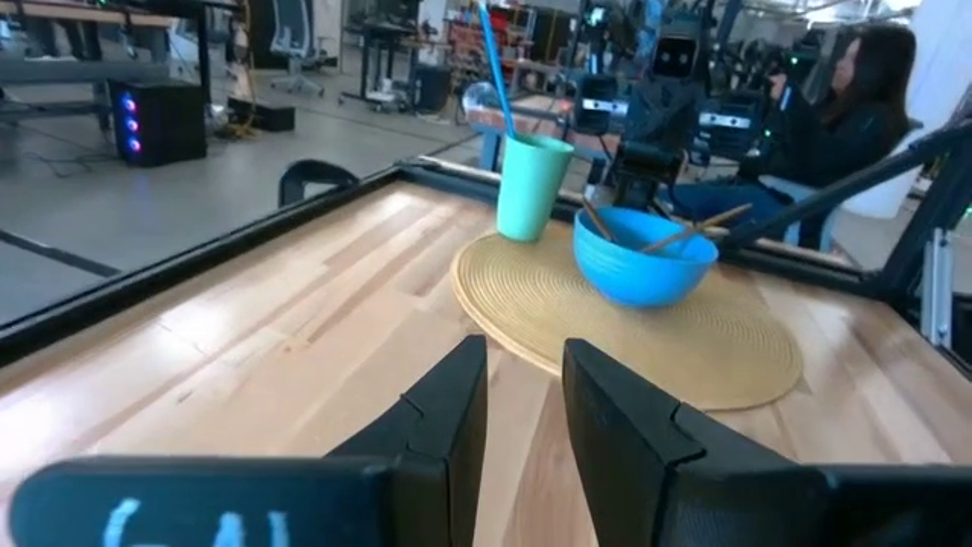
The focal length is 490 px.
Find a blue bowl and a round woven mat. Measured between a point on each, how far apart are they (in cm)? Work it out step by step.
Blue bowl: at (646, 263), depth ≈ 46.7 cm
Round woven mat: at (729, 357), depth ≈ 46.5 cm
Offset across the image ≈ 12.0 cm
Depth offset = 46.7 - 46.5 = 0.2 cm
Straight-line distance = sqrt(offset across the image^2 + depth offset^2) = sqrt(12.0^2 + 0.2^2) = 12.0 cm
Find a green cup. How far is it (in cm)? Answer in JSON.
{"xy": [532, 187], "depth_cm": 60.3}
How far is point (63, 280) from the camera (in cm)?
194.8
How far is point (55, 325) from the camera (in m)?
0.33
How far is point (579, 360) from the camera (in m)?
0.09
